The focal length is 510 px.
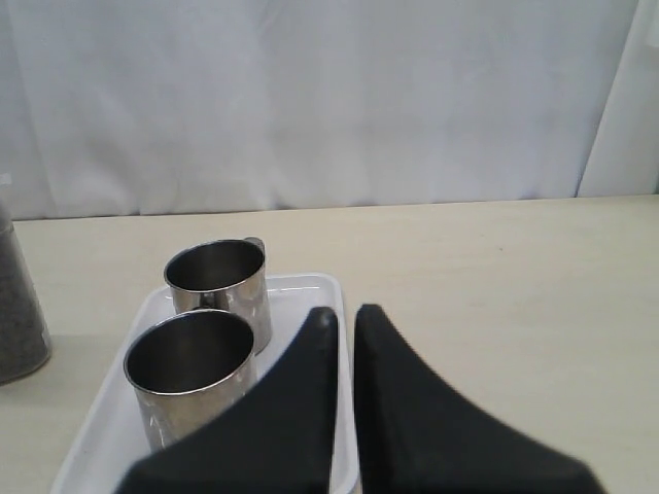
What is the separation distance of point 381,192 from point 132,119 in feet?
1.121

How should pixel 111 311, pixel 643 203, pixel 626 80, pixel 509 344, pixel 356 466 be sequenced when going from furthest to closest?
pixel 643 203
pixel 626 80
pixel 111 311
pixel 509 344
pixel 356 466

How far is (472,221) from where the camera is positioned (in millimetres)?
665

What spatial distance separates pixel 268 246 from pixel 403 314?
21.0 cm

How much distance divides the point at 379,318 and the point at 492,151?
616 mm

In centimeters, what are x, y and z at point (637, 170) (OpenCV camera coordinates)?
(41.8, -7.5, 69.3)

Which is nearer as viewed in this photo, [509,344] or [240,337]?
[240,337]

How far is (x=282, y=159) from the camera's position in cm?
68.1

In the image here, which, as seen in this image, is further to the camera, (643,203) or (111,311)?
(643,203)

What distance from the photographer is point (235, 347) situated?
1.207 feet

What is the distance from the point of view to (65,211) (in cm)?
72.2

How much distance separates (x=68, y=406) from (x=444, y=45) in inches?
21.01

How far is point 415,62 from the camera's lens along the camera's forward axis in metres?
0.616

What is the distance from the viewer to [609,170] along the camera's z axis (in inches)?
27.25

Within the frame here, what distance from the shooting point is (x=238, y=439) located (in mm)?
62

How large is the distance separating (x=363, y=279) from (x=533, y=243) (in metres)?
0.216

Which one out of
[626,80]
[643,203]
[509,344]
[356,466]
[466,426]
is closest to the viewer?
[466,426]

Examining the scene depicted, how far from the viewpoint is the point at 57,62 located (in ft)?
2.020

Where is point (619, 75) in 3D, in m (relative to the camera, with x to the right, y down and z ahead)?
(0.355, -0.183, 0.626)

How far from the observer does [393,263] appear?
1.894ft

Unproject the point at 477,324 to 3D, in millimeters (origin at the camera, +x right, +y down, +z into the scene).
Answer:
(138, 92, 472)

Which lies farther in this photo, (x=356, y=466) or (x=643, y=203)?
(x=643, y=203)

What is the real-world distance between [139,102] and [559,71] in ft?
1.706
